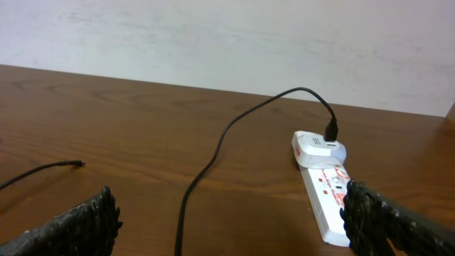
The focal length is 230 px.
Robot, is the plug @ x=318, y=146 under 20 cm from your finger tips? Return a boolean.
False
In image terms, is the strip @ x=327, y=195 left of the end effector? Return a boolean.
False
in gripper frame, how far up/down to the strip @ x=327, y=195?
Down: 13.7 cm
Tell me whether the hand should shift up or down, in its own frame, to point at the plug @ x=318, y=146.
Down
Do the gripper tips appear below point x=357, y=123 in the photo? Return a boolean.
True
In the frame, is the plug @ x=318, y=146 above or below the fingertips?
Above
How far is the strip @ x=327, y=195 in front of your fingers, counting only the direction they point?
16.7 cm
